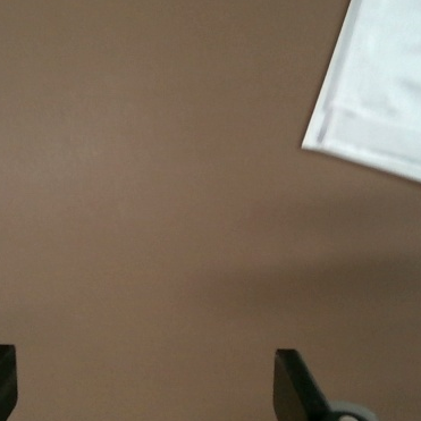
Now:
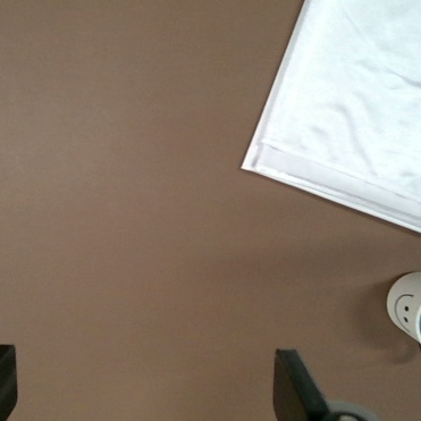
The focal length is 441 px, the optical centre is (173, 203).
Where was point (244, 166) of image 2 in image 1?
[306, 142]
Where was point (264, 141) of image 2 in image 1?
[335, 104]
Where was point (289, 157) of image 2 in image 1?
[372, 125]
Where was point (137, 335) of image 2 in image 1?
[164, 384]
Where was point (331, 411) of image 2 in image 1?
on the gripper
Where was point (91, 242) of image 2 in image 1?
[95, 257]
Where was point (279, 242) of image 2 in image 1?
[362, 248]
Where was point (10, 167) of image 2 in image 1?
out of view
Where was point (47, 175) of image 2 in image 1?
[32, 167]
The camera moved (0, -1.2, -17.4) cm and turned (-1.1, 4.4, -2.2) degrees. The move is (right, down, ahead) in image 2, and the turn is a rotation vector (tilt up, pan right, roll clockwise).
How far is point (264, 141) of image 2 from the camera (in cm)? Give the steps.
In image 1: (335, 104)
Lens distortion: small
Without the rotation = (335, 104) rotated by (1.1, -4.4, 2.2) degrees = (302, 103)
Disparity in x = 302 − 264 = 38 px
Pixels from centre = 302 − 173 = 129 px
Depth = (focal length × move right − pixels from centre × move ahead) / disparity = (441 × 0 − 129 × (-17.4)) / 38 = (0 − (-2244.6)) / 38 = 2244.6 / 38 = 59.1 cm
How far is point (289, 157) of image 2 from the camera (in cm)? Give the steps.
In image 1: (372, 125)
Lens distortion: small
Without the rotation = (372, 125) rotated by (1.1, -4.4, 2.2) degrees = (336, 126)
Disparity in x = 336 − 289 = 47 px
Pixels from centre = 336 − 173 = 163 px
Depth = (focal length × move right − pixels from centre × move ahead) / disparity = (441 × 0 − 163 × (-17.4)) / 47 = (0 − (-2836.2)) / 47 = 2836.2 / 47 = 60.3 cm
